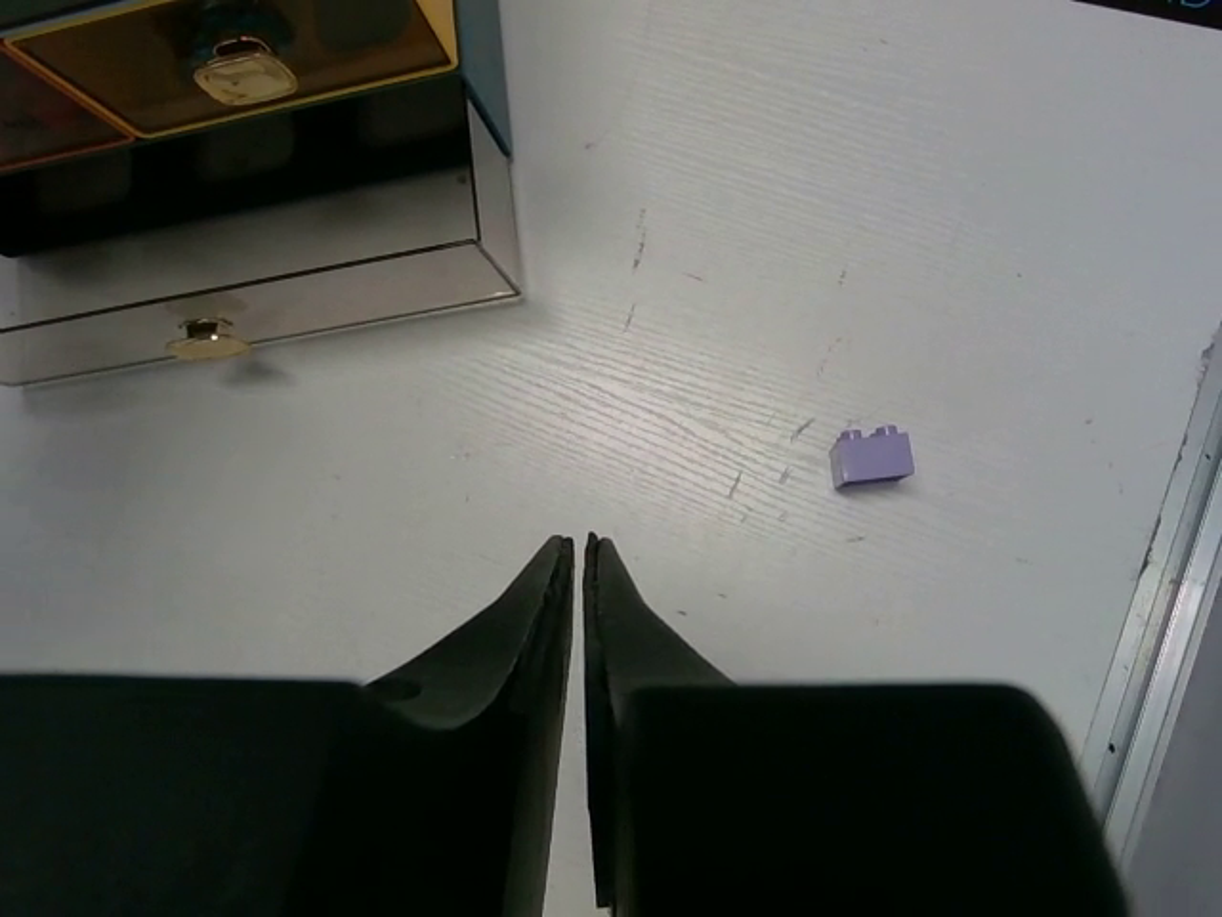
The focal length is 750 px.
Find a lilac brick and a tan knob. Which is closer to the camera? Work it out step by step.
Lilac brick: pixel (881, 457), depth ≈ 33.8 cm
Tan knob: pixel (210, 339), depth ≈ 38.3 cm
Compare the depths: 33.8 < 38.3
Closer: lilac brick
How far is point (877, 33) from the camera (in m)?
0.393
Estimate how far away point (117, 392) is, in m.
0.444
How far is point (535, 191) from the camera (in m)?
0.414
